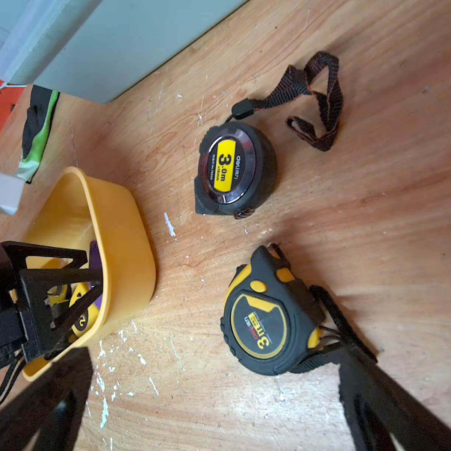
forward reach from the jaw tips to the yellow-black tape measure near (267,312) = 0.052 m
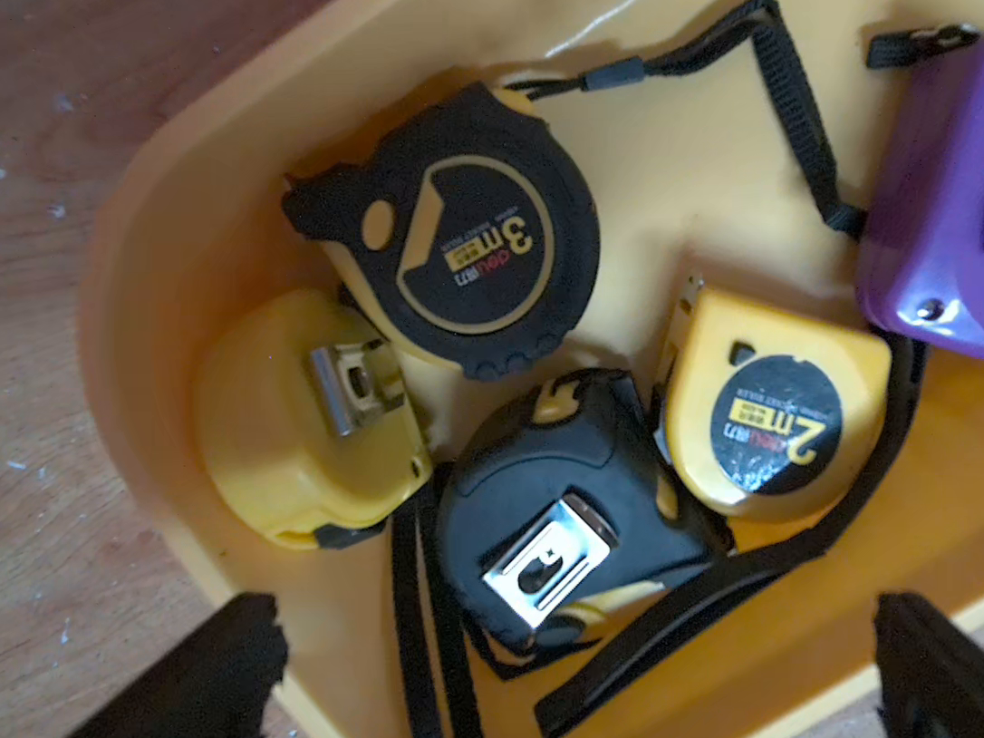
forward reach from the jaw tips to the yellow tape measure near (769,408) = 0.066 m
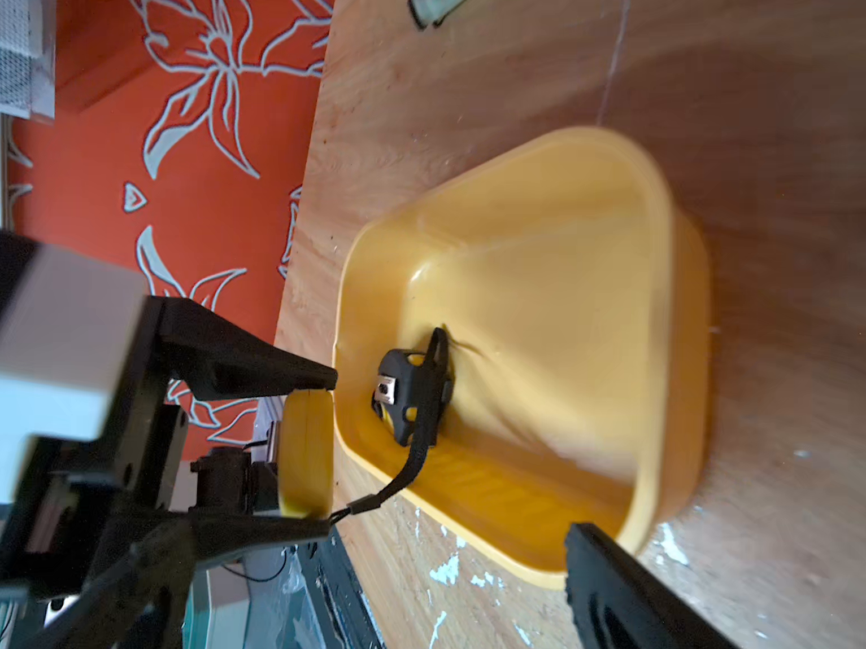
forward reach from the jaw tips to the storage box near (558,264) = 0.147 m
